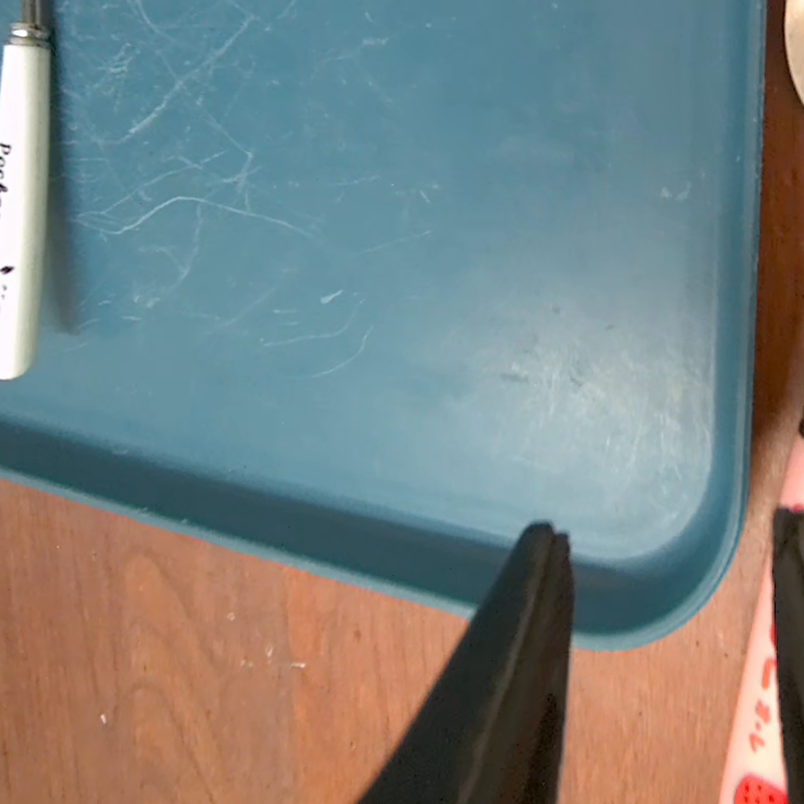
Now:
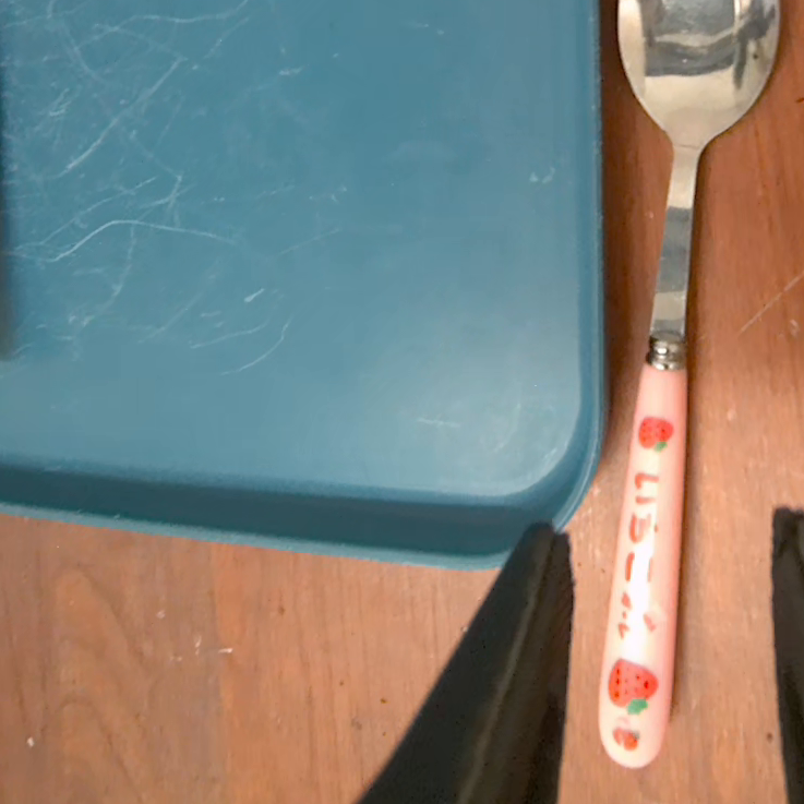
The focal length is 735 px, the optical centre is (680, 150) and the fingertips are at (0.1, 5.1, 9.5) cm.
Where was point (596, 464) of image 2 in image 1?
[734, 540]
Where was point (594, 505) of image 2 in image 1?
[724, 585]
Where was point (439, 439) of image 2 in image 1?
[537, 482]
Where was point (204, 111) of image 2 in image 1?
[277, 81]
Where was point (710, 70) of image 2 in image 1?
out of view
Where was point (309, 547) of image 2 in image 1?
[388, 587]
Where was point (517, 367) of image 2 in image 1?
[636, 412]
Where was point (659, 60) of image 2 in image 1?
out of view
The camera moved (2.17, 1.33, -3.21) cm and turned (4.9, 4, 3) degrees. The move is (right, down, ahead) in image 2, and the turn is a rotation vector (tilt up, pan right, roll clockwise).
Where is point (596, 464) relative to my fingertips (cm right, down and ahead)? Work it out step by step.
Same point in image 1: (734, 540)
Lens distortion: small
Corrected for the turn = (734, 540) rotated by (-4.9, -4, -3) degrees = (707, 621)
Parallax in y = 621 - 464 = 157 px
Pixels from centre = 621 - 150 = 471 px
Depth = (focal length * move down - pixels from centre * move ahead) / parallax = (735 * 1.33 - 471 * (-3.21)) / 157 = (977.55 - (-1511.91)) / 157 = 2489.46 / 157 = 15.9 cm
Right of the camera ≈ -1.8 cm
Down from the camera ≈ 6.3 cm
Offset = (right, down, depth) - fingertips = (-1.8, 6.3, 15.9) - (0.1, 5.1, 9.5) = (-1.9, 1.2, 6.4) cm
Would the fingertips close on that exact spot? no
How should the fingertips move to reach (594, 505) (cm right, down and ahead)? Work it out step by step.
Same point in image 1: (724, 585)
Lens distortion: small
Corrected for the turn = (724, 585) rotated by (-4.9, -4, -3) degrees = (699, 671)
Parallax in y = 671 - 505 = 166 px
Pixels from centre = 671 - 150 = 521 px
Depth = (focal length * move down - pixels from centre * move ahead) / parallax = (735 * 1.33 - 521 * (-3.21)) / 166 = (977.55 - (-1672.41)) / 166 = 2649.96 / 166 = 16.0 cm
Right of the camera ≈ -1.9 cm
Down from the camera ≈ 7.2 cm
Offset = (right, down, depth) - fingertips = (-1.9, 7.2, 16.0) - (0.1, 5.1, 9.5) = (-2.0, 2.1, 6.5) cm
Would the fingertips close on that exact spot? no
